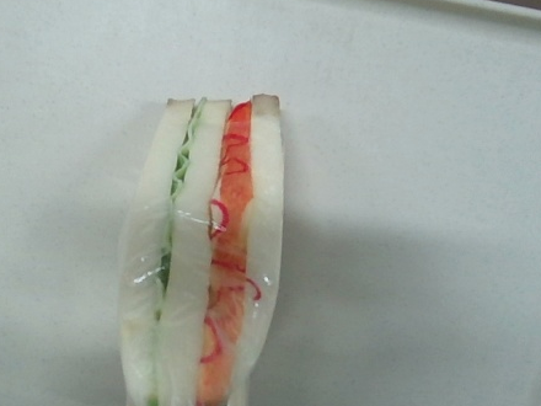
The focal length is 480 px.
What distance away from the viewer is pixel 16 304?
8.46 inches

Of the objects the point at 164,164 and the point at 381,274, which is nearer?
the point at 164,164

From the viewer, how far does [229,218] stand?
0.470ft

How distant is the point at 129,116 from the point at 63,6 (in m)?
0.051

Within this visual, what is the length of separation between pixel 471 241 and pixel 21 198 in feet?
0.685

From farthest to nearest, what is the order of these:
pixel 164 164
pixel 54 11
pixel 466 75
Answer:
pixel 466 75
pixel 54 11
pixel 164 164

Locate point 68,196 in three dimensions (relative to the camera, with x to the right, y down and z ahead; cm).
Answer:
(-9.2, -0.3, 21.0)

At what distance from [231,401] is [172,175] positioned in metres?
0.073

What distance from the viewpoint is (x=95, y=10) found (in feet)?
0.654

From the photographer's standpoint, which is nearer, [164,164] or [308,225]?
[164,164]

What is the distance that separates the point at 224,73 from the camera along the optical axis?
208 mm

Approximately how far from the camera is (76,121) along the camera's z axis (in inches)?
8.08

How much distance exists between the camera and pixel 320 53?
211 mm

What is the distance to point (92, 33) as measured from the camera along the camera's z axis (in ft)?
0.658

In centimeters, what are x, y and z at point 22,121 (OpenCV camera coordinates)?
(-10.9, -3.6, 20.3)

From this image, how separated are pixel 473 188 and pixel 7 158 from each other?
0.211 metres

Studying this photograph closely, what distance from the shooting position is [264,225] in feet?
0.479
